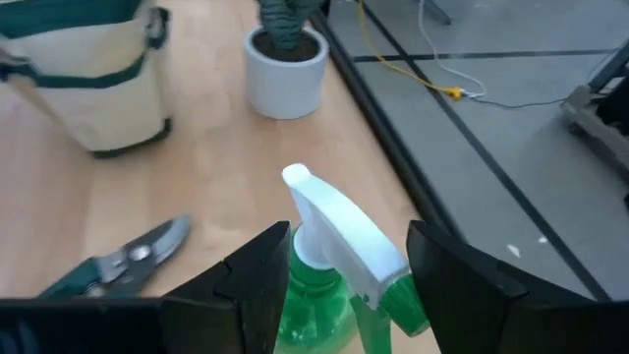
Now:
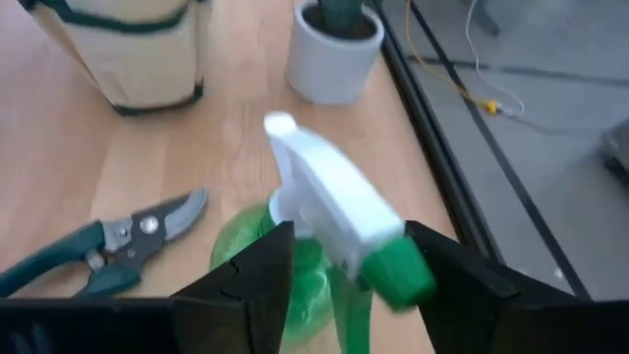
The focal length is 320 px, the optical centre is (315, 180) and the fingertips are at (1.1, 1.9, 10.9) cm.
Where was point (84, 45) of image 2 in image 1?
[57, 104]
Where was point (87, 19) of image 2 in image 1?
[55, 80]
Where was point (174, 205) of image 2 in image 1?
[160, 232]
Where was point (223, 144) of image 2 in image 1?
[197, 169]
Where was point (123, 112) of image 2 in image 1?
[101, 155]
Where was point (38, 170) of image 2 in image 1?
[30, 220]
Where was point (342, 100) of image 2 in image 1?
[302, 114]
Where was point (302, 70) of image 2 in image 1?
[260, 93]
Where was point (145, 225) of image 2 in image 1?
[138, 253]
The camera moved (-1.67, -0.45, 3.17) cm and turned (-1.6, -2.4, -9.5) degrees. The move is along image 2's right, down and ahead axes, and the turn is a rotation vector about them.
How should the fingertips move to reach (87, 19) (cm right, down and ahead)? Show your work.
In image 1: (55, 80)
Lens distortion: small
With the camera's turn undone = (55, 80) rotated by (1.6, 2.4, 9.5) degrees = (94, 34)
Shift in y = 34 - 19 = 15 px
Pixels from centre = 34 - 180 = -146 px
Depth = (focal length * move down - pixels from centre * move ahead) / shift = (320 * (-0.45) - (-146) * 3.17) / 15 = (-144 - (-462.82)) / 15 = 318.82 / 15 = 21.3 cm
Right of the camera: about -15.4 cm
Down from the camera: about -10.9 cm
From the fingertips = (right, down, depth) - fingertips = (-15.4, -10.9, 21.3) - (1.1, 1.9, 10.9) = (-16.5, -12.8, 10.4) cm
Would the fingertips close on that exact spot? no
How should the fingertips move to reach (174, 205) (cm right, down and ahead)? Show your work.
In image 1: (160, 232)
Lens distortion: small
With the camera's turn undone = (160, 232) rotated by (1.6, 2.4, 9.5) degrees = (171, 197)
Shift in y = 197 - 205 = -8 px, too small to triangulate
Estimated depth: about 23.7 cm
Right of the camera = (x - centre x) * depth / focal length = (174 - 315) * 23.7 / 320 = -10.4 cm
Down from the camera = (y - centre y) * depth / focal length = (205 - 180) * 23.7 / 320 = 1.9 cm
From the fingertips = (right, down, depth) - fingertips = (-10.4, 1.9, 23.7) - (1.1, 1.9, 10.9) = (-11.5, 0.0, 12.8) cm
Would the fingertips close on that exact spot? no
